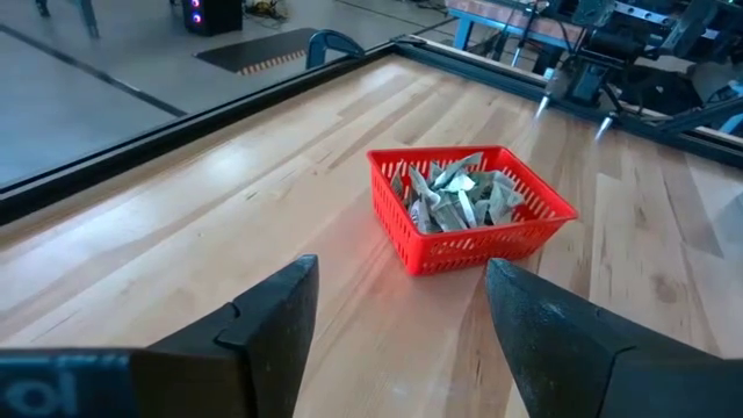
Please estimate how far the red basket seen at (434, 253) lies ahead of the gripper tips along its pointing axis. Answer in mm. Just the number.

158

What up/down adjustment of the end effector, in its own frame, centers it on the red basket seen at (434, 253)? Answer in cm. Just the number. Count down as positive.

7.0

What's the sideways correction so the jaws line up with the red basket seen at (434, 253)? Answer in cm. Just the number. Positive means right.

3.5

